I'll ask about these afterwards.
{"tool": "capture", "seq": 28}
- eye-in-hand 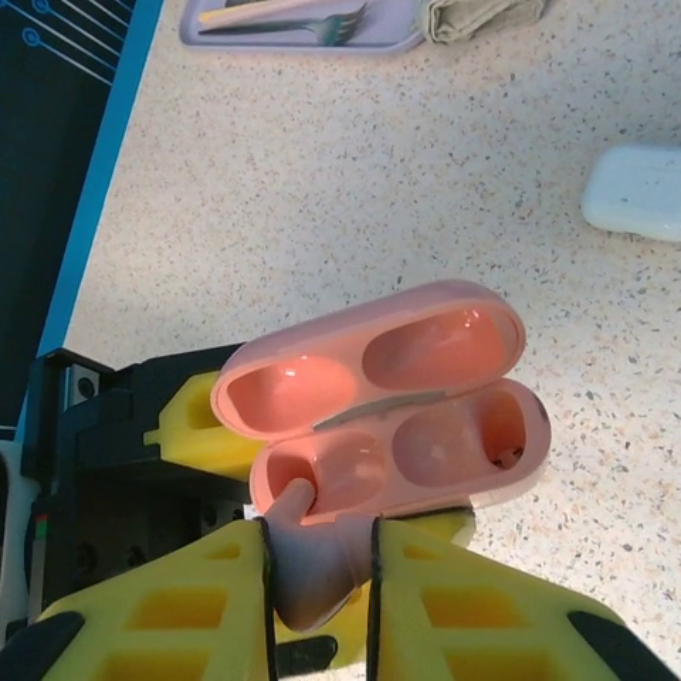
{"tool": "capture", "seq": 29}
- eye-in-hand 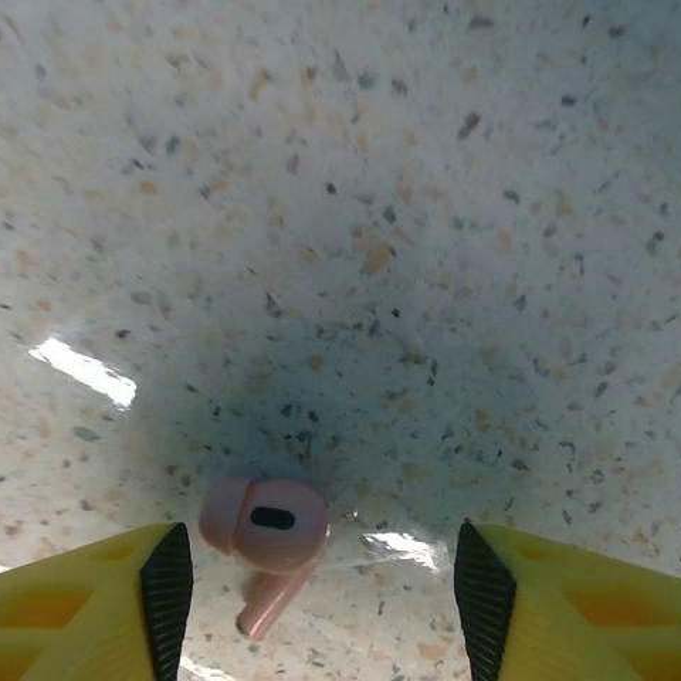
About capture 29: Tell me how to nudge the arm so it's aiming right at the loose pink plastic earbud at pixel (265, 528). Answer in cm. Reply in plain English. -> 0.9 centimetres to the left and 0.7 centimetres up, roughly.
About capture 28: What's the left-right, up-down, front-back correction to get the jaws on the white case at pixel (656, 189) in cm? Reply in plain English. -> Head 16.1 centimetres to the right, 2.3 centimetres up and 20.1 centimetres forward.
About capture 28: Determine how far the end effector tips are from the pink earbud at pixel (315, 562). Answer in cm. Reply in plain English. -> Distance is 1.1 centimetres.
